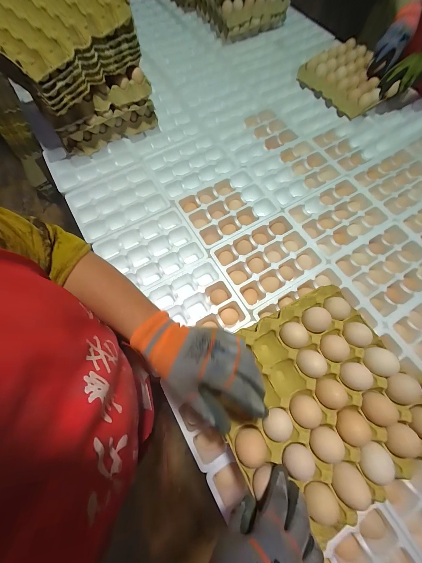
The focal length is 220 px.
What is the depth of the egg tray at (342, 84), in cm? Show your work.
Edges: (303, 87), (365, 45)
Actual size ~ 24.7 cm
Apparent size = sqrt((365 - 303)**2 + (87 - 45)**2) = 75 px
Distance from the camera = focal length * actual size / apparent size = 220 * 24.7 / 75 = 72.5 cm
